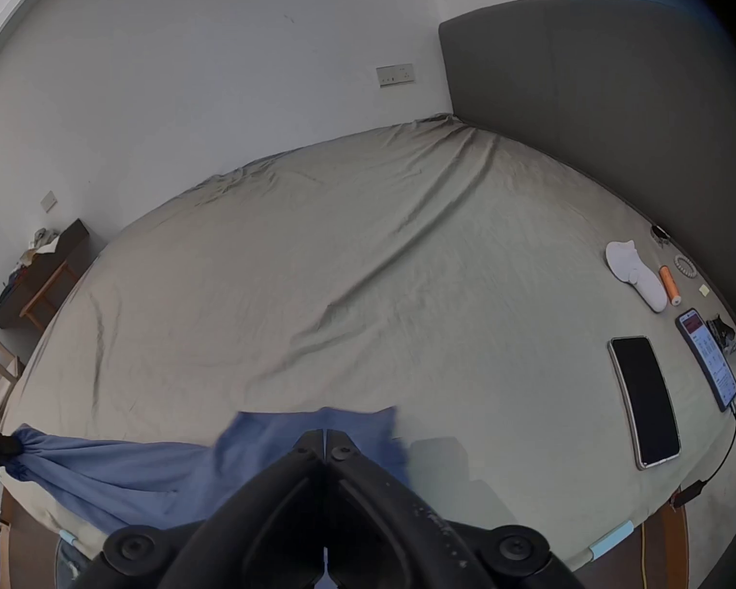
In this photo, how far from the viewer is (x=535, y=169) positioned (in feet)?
1.98

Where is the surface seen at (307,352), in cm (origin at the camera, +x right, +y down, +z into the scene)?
(-7.3, 7.0, 32.1)

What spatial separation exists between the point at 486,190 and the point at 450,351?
1.377ft

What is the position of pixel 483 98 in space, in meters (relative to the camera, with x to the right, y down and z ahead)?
(0.478, -0.767, 0.858)

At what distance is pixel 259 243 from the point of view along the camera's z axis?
1.795 feet

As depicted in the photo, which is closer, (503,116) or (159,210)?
(503,116)

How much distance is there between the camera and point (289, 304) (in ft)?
1.27

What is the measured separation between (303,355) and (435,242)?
0.27m

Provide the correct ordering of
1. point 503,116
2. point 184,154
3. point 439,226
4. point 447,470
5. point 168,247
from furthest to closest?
point 184,154 → point 503,116 → point 168,247 → point 439,226 → point 447,470

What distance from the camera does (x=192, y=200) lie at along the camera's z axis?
39.61 inches

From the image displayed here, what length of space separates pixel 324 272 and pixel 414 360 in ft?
0.69

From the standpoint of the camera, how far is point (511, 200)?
1.645 feet

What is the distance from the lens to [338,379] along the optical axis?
28.8 centimetres

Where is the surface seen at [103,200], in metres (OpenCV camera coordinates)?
(-1.524, -0.604, 1.037)

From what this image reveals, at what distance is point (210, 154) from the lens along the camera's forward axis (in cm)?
110.9

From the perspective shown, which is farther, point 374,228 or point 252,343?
point 374,228

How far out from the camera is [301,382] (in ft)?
0.96

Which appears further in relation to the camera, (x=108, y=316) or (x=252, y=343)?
(x=108, y=316)

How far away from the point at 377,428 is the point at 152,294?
59.2 cm

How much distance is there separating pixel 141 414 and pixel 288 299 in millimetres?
288

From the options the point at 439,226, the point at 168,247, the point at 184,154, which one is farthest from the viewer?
the point at 184,154

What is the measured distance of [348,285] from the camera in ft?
1.30

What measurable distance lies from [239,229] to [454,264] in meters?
0.52
